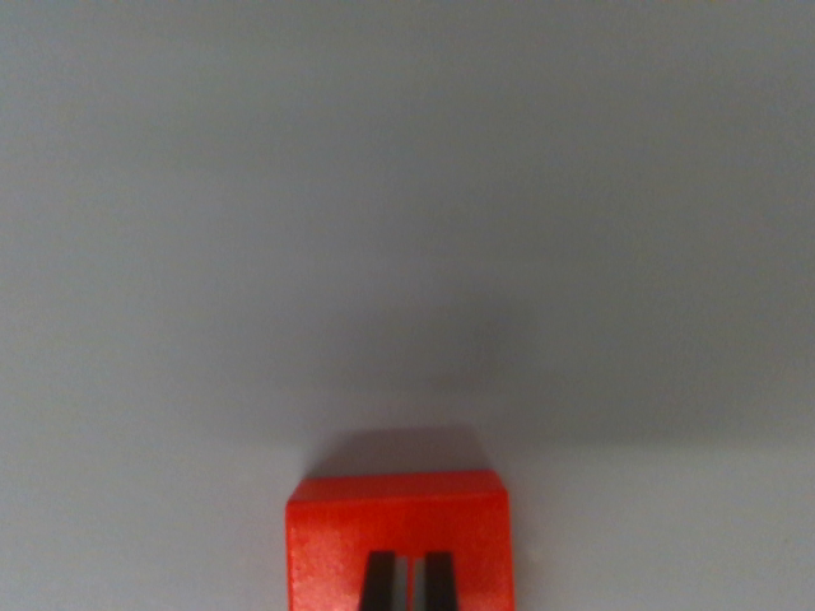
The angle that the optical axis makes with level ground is 89°.
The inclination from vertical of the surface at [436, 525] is 87°.
